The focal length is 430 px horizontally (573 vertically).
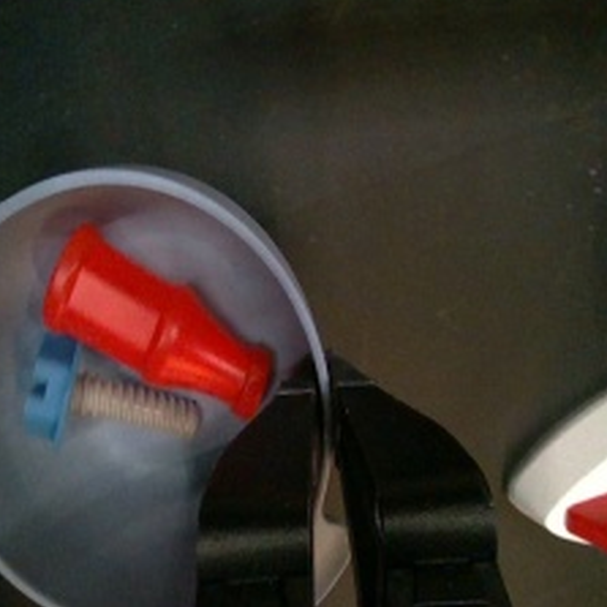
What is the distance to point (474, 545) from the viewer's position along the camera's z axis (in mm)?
71

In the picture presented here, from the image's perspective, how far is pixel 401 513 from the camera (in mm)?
71

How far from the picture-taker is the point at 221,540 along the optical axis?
0.229 feet

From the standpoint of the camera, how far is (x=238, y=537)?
0.070 metres

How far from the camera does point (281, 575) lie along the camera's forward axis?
6.9 cm

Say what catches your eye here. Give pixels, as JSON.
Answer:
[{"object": "bowl", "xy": [69, 219]}]
